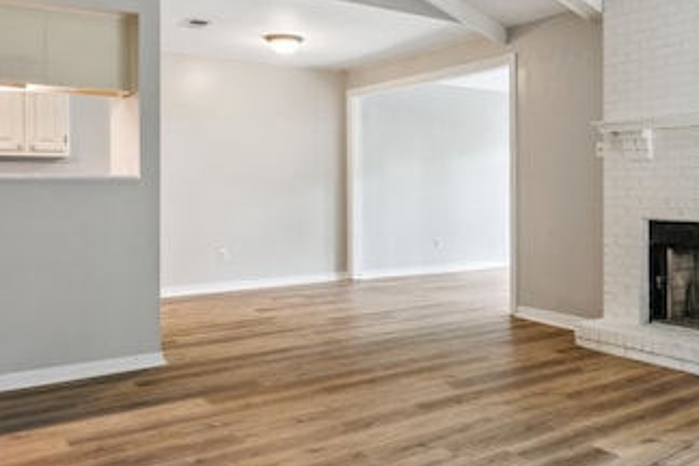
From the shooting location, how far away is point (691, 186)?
4315mm

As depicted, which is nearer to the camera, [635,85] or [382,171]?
[635,85]

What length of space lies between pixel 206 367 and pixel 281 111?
431cm

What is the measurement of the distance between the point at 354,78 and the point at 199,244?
2.79m

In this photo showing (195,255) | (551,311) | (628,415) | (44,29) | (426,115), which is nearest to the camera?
(628,415)

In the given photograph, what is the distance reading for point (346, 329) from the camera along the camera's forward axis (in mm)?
5609

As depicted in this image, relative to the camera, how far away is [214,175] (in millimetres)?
7730

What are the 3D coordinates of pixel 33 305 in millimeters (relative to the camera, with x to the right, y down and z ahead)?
(-1890, 426, 4241)

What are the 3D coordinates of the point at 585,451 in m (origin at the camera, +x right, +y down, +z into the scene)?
(1.06, 0.97, 2.91)

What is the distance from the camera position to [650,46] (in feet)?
14.8

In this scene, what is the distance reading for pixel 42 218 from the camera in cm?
423

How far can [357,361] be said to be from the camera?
180 inches

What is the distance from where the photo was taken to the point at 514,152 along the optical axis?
5921mm

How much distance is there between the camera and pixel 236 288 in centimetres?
786

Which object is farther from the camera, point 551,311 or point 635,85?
point 551,311

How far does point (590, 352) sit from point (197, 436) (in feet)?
9.11

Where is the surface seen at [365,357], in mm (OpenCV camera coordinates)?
(132, 860, 4678)

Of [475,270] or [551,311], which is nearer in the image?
[551,311]

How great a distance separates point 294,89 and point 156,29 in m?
3.77

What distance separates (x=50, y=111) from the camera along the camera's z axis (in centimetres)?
656

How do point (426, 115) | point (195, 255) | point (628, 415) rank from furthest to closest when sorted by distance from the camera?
1. point (426, 115)
2. point (195, 255)
3. point (628, 415)

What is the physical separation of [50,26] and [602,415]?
4.01 metres

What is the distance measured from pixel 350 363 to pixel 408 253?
4.56 meters
